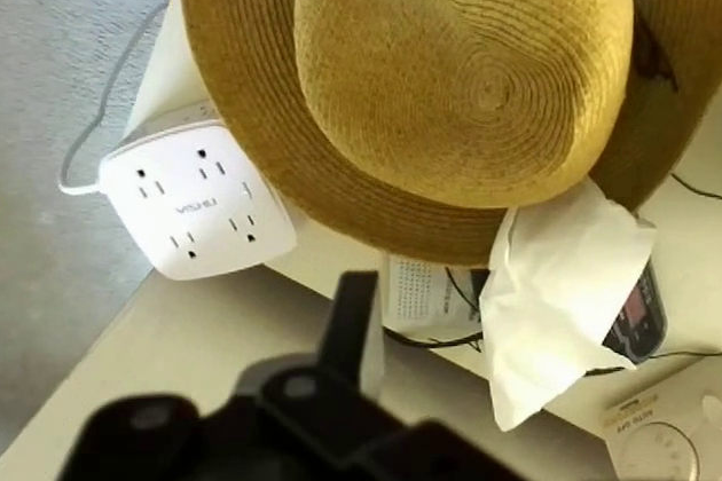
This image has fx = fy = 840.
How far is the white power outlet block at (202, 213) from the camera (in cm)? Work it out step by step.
Actual span ~ 10.7 cm
Endpoints: (139, 128), (242, 267)
Span in pixels = sqrt((242 - 139)**2 + (267 - 128)**2) = 173 px
Distance from the camera = focal length * actual span / span in pixels = 840 * 10.7 / 173 = 52.0 cm
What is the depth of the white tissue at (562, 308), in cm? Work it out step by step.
Actual span ~ 7.5 cm
Endpoints: (481, 294), (615, 317)
Span in pixels = sqrt((615 - 481)**2 + (317 - 294)**2) = 136 px
Distance from the camera = focal length * actual span / span in pixels = 840 * 7.5 / 136 = 46.3 cm
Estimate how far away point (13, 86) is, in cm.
131.3
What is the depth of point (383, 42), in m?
0.421
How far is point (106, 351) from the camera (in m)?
0.517
